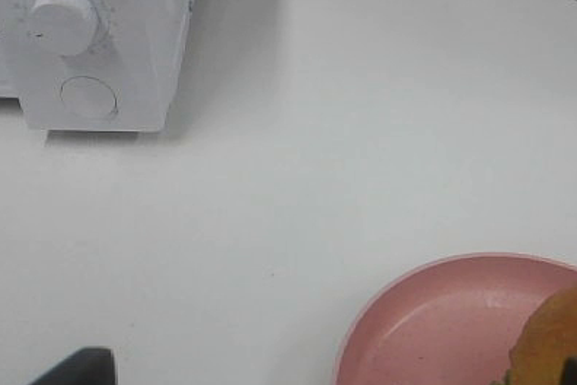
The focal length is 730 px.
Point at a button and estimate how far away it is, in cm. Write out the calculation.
Pixel: (86, 95)
Edge pixels: (61, 97), (115, 97)
Size in the image = 115 - 61 = 54 px
Real size ≈ 3.5 cm
Distance = focal length × real size / size in the image = 730 × 3.5 / 54 = 47.3 cm
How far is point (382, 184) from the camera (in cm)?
50.1
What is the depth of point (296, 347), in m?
0.402
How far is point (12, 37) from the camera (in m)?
0.453
